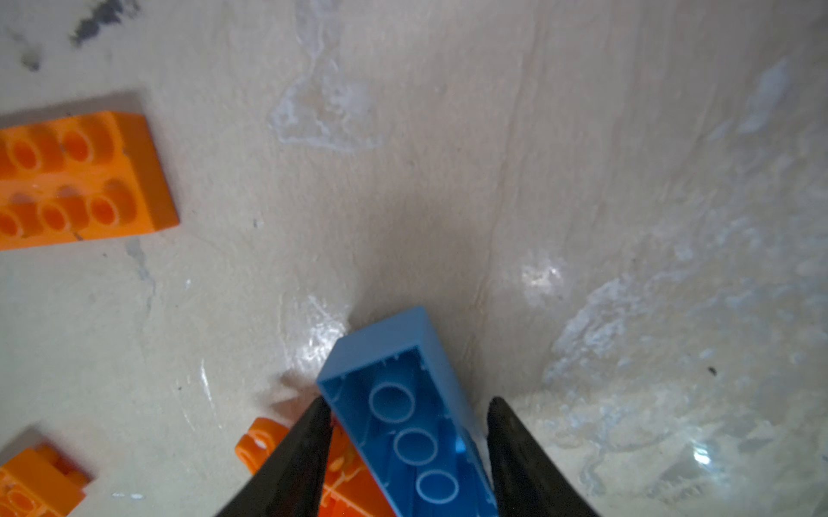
How far must I translate sideways so my jaws align with the blue lego at (389, 386)? Reply in plain English. -> My estimate is 5 mm to the left.
